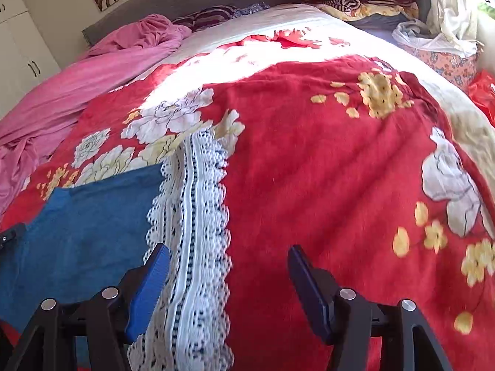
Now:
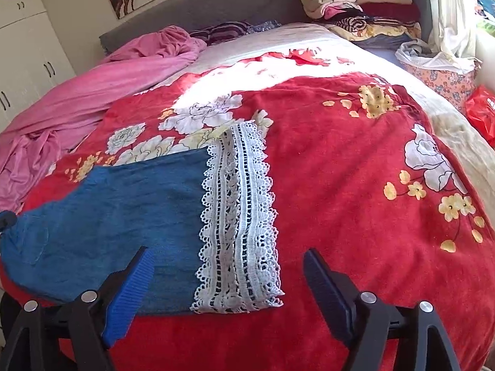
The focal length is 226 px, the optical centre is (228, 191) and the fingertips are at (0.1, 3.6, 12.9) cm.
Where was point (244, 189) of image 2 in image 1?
[187, 231]
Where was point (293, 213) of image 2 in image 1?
[256, 272]
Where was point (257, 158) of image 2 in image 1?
[208, 182]
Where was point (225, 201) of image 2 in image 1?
[169, 243]
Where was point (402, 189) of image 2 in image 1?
[417, 236]
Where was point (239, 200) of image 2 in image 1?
[180, 247]
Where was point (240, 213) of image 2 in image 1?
[179, 267]
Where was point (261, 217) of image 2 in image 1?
[204, 277]
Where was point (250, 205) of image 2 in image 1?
[193, 256]
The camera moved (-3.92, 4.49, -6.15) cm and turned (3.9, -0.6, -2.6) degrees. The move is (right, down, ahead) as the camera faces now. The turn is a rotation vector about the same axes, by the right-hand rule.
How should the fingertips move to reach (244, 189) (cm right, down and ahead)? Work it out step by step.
Match in image 1: (187, 231)
Lens distortion: small
Without the rotation = (187, 231) rotated by (-3.9, 0.6, 2.6) degrees = (187, 245)
Parallax in x = 187 − 244 = -57 px
Pixels from centre = 187 − 228 = -41 px
Depth = (focal length × move right − pixels from centre × move ahead) ÷ parallax = (226 × (-3.92) − (-41) × (-6.15)) ÷ (-57) = (-885.92 − 252.15) ÷ (-57) = -1138.07 ÷ (-57) = 20.0 cm
Right of the camera = (x − centre x) × depth ÷ focal length = (244 − 228) × 20.0 ÷ 226 = 1.4 cm
Down from the camera = (y − centre y) × depth ÷ focal length = (189 − 191) × 20.0 ÷ 226 = -0.2 cm
Offset = (right, down, depth) − fingertips = (1.4, -0.2, 20.0) − (0.1, 3.6, 12.9) = (1.3, -3.8, 7.1) cm
Between the fingers? no
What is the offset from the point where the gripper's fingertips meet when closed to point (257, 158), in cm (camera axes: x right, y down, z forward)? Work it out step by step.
Match in image 1: (208, 182)
Lens distortion: small
Without the rotation = (208, 182) rotated by (-3.9, 0.6, 2.6) degrees = (210, 197)
Parallax in x = 210 − 257 = -47 px
Pixels from centre = 210 − 228 = -18 px
Depth = (focal length × move right − pixels from centre × move ahead) ÷ parallax = (226 × (-3.92) − (-18) × (-6.15)) ÷ (-47) = (-885.92 − 110.7) ÷ (-47) = -996.62 ÷ (-47) = 21.2 cm
Right of the camera = (x − centre x) × depth ÷ focal length = (257 − 228) × 21.2 ÷ 226 = 2.7 cm
Down from the camera = (y − centre y) × depth ÷ focal length = (158 − 191) × 21.2 ÷ 226 = -3.1 cm
Offset = (right, down, depth) − fingertips = (2.7, -3.1, 21.2) − (0.1, 3.6, 12.9) = (2.6, -6.7, 8.3) cm
Between the fingers? no
